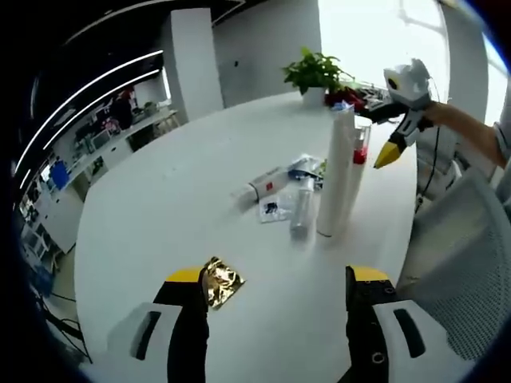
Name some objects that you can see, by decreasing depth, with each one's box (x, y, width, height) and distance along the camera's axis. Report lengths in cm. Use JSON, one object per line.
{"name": "green potted plant", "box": [144, 101, 13, 15], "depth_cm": 236.7}
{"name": "green potted plant", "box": [283, 47, 71, 59], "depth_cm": 67.8}
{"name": "clear plastic packet", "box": [288, 154, 35, 26], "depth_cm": 39.1}
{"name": "clear plastic packet", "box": [259, 193, 36, 30], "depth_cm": 30.1}
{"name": "clear plastic bottle", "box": [290, 178, 24, 61], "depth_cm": 24.7}
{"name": "gold foil packet", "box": [204, 257, 41, 53], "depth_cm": 20.6}
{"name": "red clear container", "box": [353, 126, 17, 38], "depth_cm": 17.1}
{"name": "white paper roll", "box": [316, 108, 39, 129], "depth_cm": 15.6}

